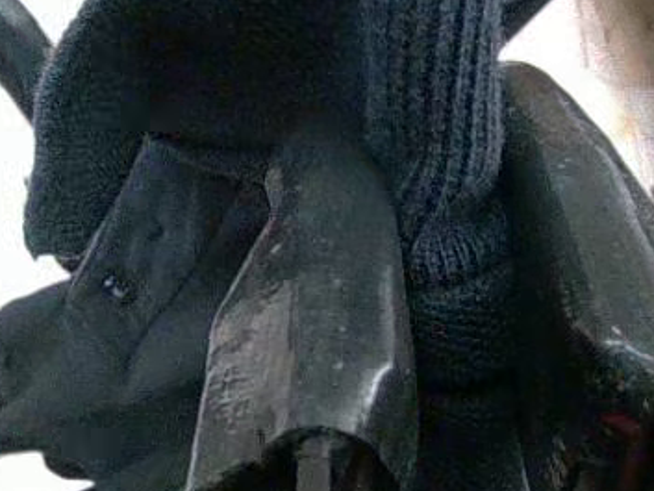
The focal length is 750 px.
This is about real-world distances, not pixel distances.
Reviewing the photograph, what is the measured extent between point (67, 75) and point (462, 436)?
0.070m

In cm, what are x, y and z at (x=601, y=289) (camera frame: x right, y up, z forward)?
(2.2, -0.3, 5.9)

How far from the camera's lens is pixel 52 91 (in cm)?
10.6

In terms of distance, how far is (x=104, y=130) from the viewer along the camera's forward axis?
0.112 meters

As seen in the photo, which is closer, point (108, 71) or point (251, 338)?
point (251, 338)

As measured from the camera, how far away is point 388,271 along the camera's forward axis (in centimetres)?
6.2

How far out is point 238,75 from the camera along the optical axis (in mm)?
102

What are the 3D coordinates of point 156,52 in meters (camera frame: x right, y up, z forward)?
(-0.023, 0.026, 0.100)

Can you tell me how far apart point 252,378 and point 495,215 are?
2.8 centimetres

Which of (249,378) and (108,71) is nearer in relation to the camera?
(249,378)

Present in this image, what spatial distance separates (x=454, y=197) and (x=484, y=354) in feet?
0.049

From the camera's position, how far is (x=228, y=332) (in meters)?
0.063

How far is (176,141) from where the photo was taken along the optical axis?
0.377ft

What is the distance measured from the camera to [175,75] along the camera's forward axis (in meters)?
0.104

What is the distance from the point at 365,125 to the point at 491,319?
0.91 inches

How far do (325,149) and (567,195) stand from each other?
2.3 cm

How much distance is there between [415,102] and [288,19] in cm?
3.1

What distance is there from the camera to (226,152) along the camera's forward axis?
4.46 inches

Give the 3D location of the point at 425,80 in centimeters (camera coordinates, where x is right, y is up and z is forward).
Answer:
(0.9, 1.5, 6.7)

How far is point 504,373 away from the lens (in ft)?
0.235
